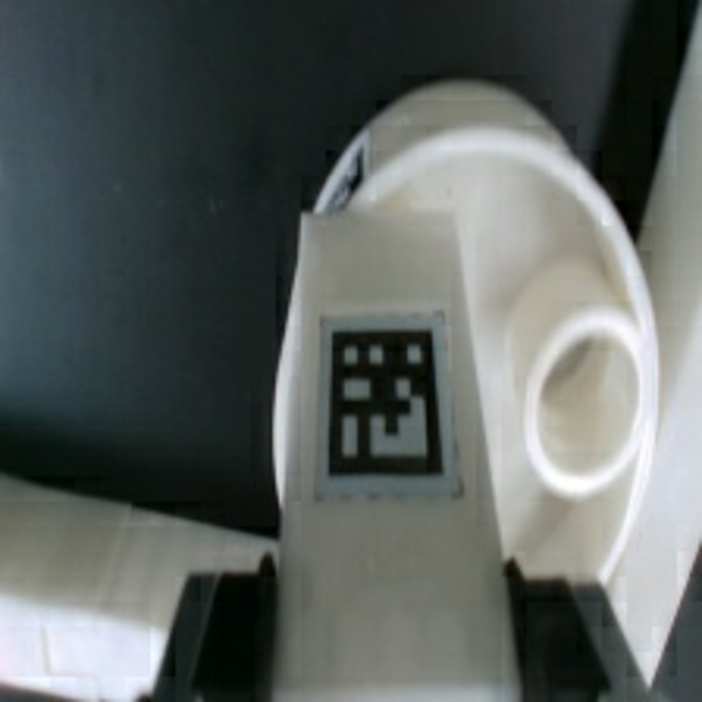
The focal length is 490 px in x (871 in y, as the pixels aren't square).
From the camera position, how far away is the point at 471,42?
13.6 cm

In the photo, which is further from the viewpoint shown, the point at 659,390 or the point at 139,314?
the point at 139,314

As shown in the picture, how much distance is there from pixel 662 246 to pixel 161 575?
0.525ft

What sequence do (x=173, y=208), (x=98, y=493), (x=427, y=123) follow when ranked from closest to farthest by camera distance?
(x=427, y=123), (x=173, y=208), (x=98, y=493)

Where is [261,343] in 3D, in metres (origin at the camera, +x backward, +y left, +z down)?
(-0.159, 0.030, 0.000)

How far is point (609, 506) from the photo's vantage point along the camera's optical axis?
0.14m

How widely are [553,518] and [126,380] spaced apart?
0.14m

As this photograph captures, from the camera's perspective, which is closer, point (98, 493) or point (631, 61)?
point (631, 61)

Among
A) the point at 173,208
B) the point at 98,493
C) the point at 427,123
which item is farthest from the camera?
the point at 98,493

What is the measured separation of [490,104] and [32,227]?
0.14 m

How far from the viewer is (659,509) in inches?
5.38

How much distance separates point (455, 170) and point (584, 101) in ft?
0.13

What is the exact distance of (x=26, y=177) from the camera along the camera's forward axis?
0.481 ft

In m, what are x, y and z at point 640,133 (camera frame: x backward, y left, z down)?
(-0.141, -0.081, -0.034)

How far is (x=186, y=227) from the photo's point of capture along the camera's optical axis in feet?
0.49

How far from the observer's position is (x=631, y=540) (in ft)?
0.46

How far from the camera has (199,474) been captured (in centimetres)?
17.2

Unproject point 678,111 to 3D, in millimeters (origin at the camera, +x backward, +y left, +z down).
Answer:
(-136, -89, -36)

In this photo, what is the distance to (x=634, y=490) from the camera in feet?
0.44

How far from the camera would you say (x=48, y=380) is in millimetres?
164

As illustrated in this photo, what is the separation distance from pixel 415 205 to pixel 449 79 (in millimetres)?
22
